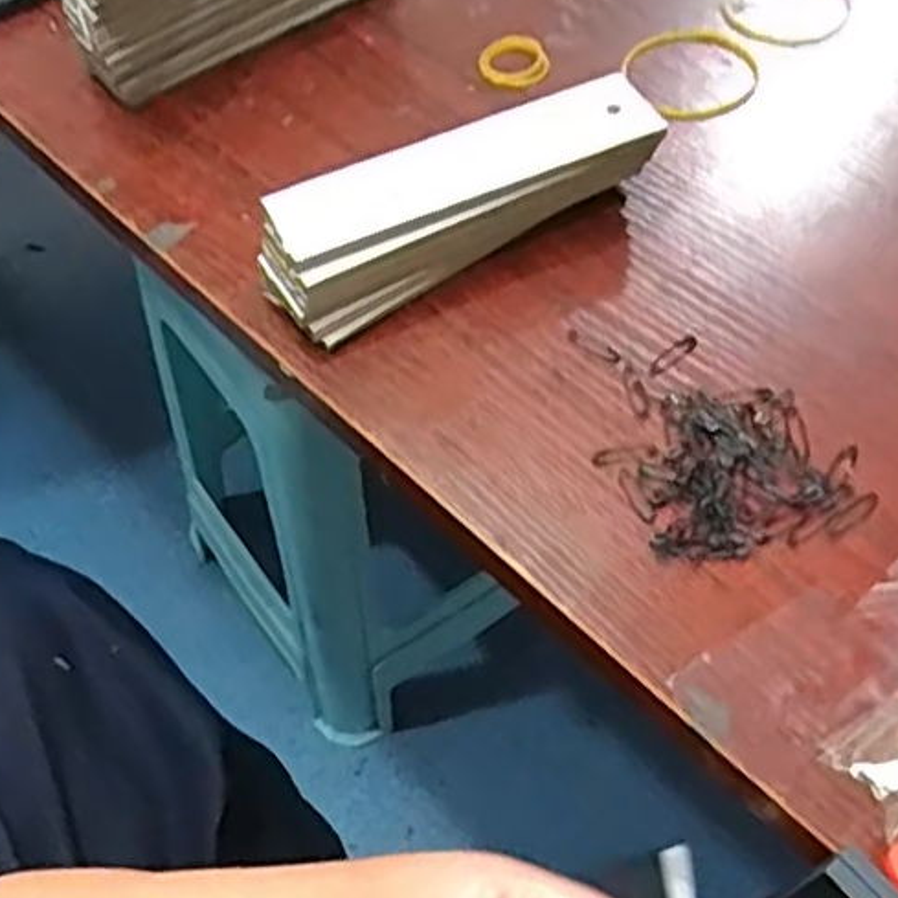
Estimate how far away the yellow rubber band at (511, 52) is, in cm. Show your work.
Opposite edges: (476, 62), (550, 62)
Real span ≈ 2.7 cm
Apparent span = 550 − 476 = 74 px
Focal length ≈ 1080 px
Distance = focal length × real span ÷ apparent span = 1080 × 2.7 ÷ 74 = 39.4 cm
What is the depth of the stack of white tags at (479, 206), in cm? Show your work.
Opposite edges: (266, 293), (634, 85)
Real span ≈ 13.6 cm
Apparent span = √((634 − 266)² + (293 − 85)²) = 423 px
Distance = focal length × real span ÷ apparent span = 1080 × 13.6 ÷ 423 = 34.7 cm
